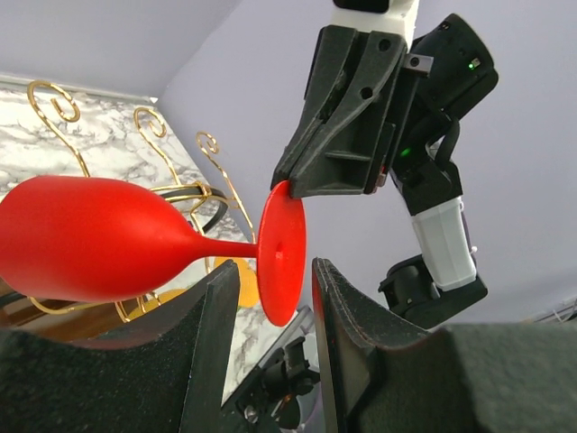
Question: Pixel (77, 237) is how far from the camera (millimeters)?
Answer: About 173 mm from the camera.

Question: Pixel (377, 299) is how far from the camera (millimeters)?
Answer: About 916 mm from the camera.

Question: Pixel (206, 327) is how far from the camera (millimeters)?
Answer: About 91 mm from the camera.

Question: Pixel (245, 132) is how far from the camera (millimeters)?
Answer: About 966 mm from the camera.

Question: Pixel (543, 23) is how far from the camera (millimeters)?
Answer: About 655 mm from the camera.

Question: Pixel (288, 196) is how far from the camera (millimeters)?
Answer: About 183 mm from the camera.

